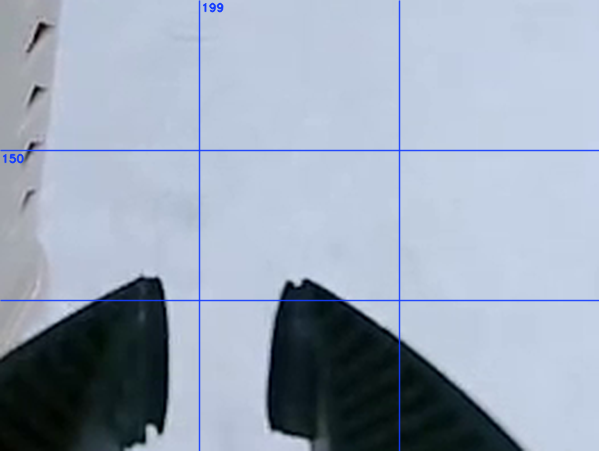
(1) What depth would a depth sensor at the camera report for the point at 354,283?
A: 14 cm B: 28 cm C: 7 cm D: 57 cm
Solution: B
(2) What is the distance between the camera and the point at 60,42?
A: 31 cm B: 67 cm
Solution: A
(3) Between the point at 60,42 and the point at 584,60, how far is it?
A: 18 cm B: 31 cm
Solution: A
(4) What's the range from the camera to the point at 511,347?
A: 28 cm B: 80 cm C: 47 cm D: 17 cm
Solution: A
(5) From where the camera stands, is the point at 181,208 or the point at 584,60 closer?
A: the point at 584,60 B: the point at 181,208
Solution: B
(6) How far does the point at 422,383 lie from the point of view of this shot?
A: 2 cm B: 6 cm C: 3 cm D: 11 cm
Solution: D
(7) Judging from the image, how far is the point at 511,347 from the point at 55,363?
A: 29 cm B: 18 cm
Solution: B
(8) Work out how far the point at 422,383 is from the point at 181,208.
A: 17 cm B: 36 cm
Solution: A
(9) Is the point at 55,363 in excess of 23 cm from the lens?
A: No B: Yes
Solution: A
